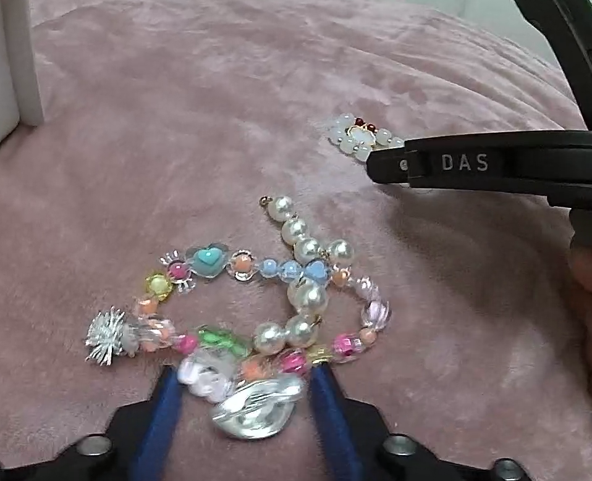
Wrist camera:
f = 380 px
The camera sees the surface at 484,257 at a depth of 16.1 centimetres.
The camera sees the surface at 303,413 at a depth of 10.7 centimetres.
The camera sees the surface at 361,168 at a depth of 19.4 centimetres.
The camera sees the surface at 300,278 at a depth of 13.9 centimetres.
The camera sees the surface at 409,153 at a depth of 13.6 centimetres.
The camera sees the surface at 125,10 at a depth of 32.1 centimetres.
